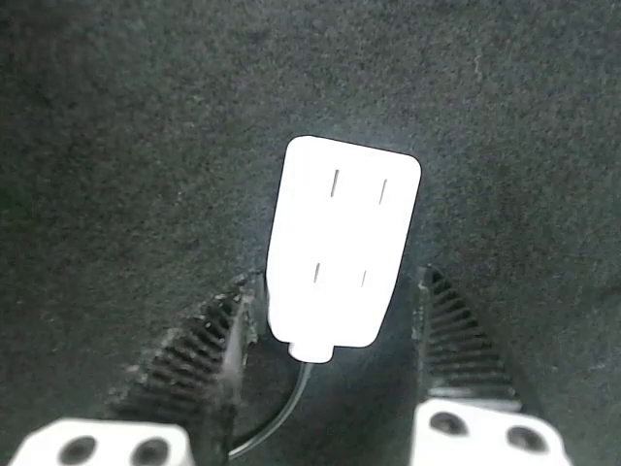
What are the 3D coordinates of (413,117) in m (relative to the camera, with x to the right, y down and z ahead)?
(0.030, -0.030, 0.120)

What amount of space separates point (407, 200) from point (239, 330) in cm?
5.0

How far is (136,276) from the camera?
4.68 inches

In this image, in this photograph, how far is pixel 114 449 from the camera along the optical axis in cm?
6.9

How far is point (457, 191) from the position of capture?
12.5 centimetres

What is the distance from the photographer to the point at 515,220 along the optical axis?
0.129 metres

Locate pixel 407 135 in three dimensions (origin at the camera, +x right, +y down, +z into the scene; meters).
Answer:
(0.028, -0.025, 0.121)

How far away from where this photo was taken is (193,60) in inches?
4.37

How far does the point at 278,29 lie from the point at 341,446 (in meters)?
0.120

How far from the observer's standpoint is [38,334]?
11.9cm

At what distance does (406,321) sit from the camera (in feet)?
0.428

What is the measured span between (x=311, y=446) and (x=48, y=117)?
11.7cm

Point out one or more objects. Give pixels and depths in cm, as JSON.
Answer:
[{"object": "white outlet block", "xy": [344, 204], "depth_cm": 10.3}]

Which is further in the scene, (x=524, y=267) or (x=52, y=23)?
(x=524, y=267)

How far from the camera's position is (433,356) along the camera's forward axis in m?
0.093

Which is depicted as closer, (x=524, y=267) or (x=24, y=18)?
(x=24, y=18)

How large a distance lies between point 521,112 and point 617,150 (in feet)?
0.108
